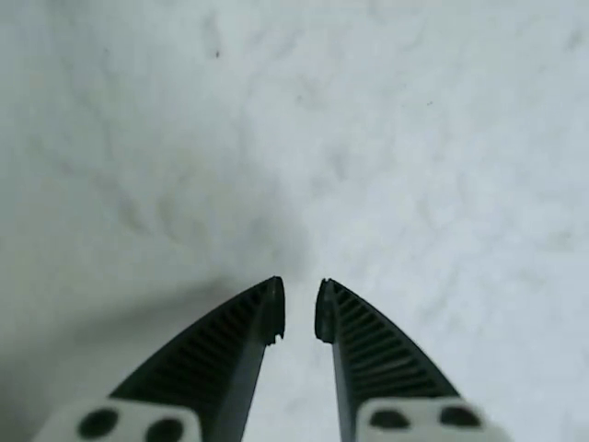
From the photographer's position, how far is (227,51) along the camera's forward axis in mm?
146

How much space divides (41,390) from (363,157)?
133 millimetres

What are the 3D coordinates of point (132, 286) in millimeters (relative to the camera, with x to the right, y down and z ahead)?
(-55, 21, 135)

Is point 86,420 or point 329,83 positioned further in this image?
point 329,83

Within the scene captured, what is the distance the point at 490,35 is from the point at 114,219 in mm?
171

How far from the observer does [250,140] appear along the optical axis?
14.9cm

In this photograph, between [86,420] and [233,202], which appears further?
[233,202]

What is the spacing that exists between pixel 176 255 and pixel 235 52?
74 mm

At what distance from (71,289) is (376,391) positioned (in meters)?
0.10

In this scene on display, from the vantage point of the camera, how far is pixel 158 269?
13.7 centimetres

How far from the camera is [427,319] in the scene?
0.17 metres

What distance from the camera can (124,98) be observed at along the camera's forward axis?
0.14 m

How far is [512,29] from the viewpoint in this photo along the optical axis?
7.37 inches

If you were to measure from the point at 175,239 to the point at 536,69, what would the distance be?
176 millimetres

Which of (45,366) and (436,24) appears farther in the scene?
(436,24)

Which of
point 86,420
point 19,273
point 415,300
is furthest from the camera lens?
point 415,300

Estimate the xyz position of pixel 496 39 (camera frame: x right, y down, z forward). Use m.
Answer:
(0.085, -0.080, 0.184)

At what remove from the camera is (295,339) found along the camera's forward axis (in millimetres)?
153

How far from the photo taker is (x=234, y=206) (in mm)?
146

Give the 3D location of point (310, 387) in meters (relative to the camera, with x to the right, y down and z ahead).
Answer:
(0.002, 0.062, 0.155)

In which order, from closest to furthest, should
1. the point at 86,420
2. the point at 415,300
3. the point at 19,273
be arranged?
1. the point at 86,420
2. the point at 19,273
3. the point at 415,300

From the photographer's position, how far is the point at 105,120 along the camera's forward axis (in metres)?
0.13
